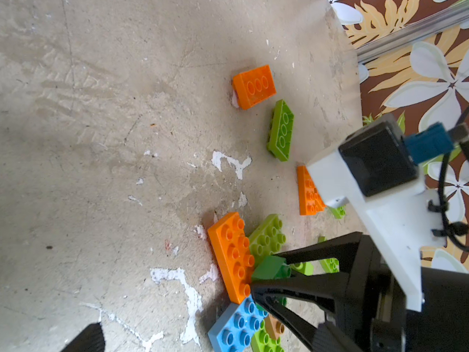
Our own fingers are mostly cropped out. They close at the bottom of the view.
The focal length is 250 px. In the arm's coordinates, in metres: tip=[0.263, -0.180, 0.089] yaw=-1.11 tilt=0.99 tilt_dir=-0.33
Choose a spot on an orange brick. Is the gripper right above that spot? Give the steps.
Orange brick: pixel (229, 242)
Going straight down, the gripper lands at: (115, 302)
Offset right in the image ≈ 0.082 m
Offset up in the image ≈ 0.032 m
Image right, in the arm's axes = (cos(yaw), sin(yaw)) = (cos(-1.11), sin(-1.11)) = (0.445, -0.896)
Image up, in the arm's axes = (-sin(yaw), cos(yaw)) = (0.896, 0.445)
Move = offset right * image right + offset up * image up = 0.082 * (0.445, -0.896) + 0.032 * (0.896, 0.445) = (0.065, -0.059) m
Goal = tip + move = (0.263, -0.180) + (0.065, -0.059) = (0.328, -0.239) m
Length of the move = sqrt(0.065^2 + (-0.059)^2) = 0.088 m
Lined up (within 0.02 m)? 0.088 >= 0.02, so no
